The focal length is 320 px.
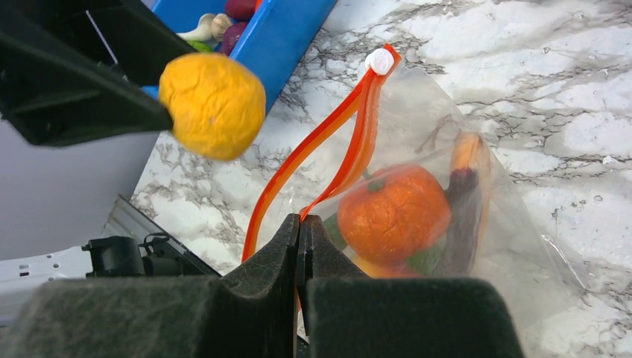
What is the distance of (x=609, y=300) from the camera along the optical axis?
272 mm

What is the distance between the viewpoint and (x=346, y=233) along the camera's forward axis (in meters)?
0.212

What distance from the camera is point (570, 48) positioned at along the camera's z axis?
33.4 cm

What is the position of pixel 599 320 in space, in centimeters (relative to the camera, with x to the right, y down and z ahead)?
(23.9, 11.8, 27.2)

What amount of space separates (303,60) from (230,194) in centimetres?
25.1

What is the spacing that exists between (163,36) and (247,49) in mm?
246

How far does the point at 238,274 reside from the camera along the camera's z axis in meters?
0.080

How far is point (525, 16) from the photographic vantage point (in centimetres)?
36.5

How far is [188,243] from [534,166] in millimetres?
523

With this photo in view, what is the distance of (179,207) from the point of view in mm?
601

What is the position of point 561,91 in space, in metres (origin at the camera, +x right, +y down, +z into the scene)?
(0.250, -0.092, 0.328)

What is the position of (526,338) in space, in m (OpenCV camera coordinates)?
(0.192, 0.145, 0.294)

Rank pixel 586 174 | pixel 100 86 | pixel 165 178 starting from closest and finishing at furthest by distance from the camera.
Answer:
1. pixel 100 86
2. pixel 586 174
3. pixel 165 178

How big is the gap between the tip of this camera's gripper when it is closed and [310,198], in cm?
30.7

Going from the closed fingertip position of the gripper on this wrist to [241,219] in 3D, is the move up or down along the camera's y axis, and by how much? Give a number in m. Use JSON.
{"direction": "down", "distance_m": 0.043}

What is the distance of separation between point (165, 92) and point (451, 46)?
1.193 ft

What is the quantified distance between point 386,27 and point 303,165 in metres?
0.232

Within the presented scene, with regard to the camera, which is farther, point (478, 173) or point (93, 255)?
point (93, 255)

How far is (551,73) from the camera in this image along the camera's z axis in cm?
33.8

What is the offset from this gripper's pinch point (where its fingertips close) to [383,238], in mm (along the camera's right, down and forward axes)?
(49, 18, 59)

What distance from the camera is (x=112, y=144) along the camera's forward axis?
2.208 ft

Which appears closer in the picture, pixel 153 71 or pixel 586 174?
pixel 153 71

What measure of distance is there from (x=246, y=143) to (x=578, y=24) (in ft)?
1.245

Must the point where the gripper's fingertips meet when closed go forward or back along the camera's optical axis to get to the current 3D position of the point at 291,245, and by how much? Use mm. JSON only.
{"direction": "back", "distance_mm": 45}

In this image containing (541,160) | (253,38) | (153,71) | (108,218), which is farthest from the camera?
(108,218)

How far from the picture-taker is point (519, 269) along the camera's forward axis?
30.8 centimetres

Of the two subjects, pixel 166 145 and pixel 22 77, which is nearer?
pixel 22 77
